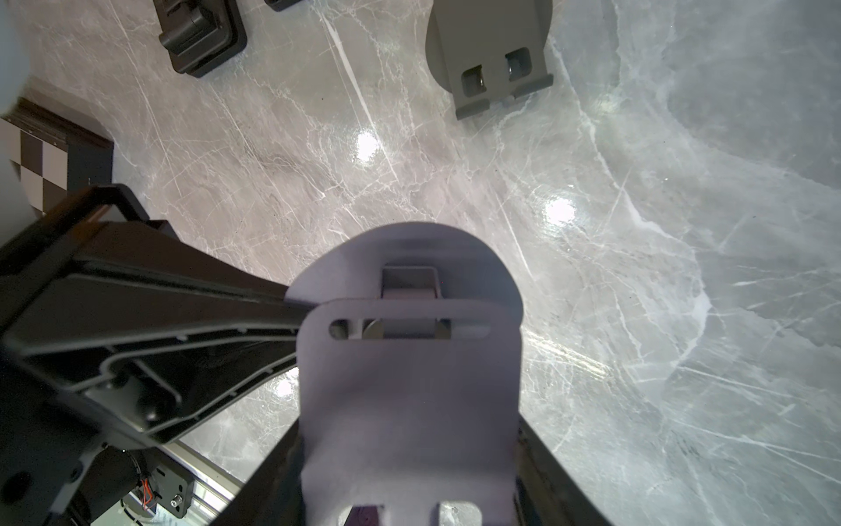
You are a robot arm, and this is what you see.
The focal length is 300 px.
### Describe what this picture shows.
A black gripper is at a grey slotted plastic piece above a shiny grey marble-patterned surface, with another grey piece and some black objects lying near the top.

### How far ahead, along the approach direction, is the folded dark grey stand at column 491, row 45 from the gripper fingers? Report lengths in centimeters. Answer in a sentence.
Depth-wise, along the approach, the folded dark grey stand at column 491, row 45 lies in front of the fingers by 16.4 centimetres.

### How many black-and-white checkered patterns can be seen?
Just one

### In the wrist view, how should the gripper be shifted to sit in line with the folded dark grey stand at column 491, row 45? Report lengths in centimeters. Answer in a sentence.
To aim the arm at the folded dark grey stand at column 491, row 45, jog it 5.0 centimetres to the right and 11.6 centimetres up.

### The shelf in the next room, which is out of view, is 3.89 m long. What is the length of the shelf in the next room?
The shelf in the next room is 3.89 m long.

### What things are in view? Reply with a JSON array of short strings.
["grey plastic piece with slots and a rounded back", "grey flat piece with two square holes", "black gripper parts", "black object on the surface", "checkered panel", "coloured wires", "marble-patterned surface"]

